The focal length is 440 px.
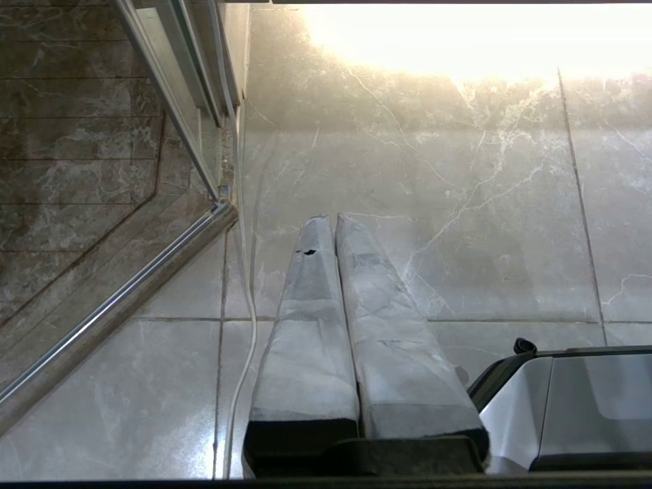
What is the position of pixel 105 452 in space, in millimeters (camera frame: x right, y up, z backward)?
(-303, -286, -582)

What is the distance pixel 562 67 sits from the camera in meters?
0.810

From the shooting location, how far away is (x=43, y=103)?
2.308 feet

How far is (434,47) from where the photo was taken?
806 millimetres

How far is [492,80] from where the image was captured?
0.793 metres

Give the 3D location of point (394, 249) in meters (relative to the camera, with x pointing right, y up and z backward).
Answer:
(0.104, -0.008, -0.696)

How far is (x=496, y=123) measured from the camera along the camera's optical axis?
2.528 feet

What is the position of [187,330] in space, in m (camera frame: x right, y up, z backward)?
(-0.204, -0.126, -0.636)

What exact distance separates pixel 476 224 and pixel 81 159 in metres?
0.633

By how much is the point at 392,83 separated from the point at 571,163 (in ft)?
1.056

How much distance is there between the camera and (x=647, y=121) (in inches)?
31.13

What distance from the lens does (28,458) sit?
22.46 inches

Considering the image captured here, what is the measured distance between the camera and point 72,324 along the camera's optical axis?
1.941 ft

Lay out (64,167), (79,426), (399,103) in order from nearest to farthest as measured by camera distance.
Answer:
(79,426)
(64,167)
(399,103)

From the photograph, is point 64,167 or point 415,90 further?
point 415,90

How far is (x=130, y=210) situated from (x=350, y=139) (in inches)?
14.59

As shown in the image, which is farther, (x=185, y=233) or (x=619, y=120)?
(x=619, y=120)

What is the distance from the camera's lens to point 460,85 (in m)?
0.787

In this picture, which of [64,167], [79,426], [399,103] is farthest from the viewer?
[399,103]

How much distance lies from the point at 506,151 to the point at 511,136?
30mm

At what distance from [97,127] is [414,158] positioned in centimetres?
51.9

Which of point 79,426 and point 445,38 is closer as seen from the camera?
point 79,426

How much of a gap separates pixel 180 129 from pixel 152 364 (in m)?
0.362
